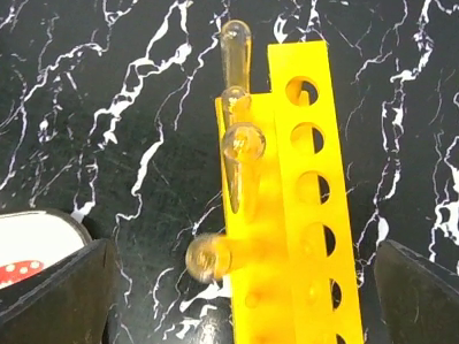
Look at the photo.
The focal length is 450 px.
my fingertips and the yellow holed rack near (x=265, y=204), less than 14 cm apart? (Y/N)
N
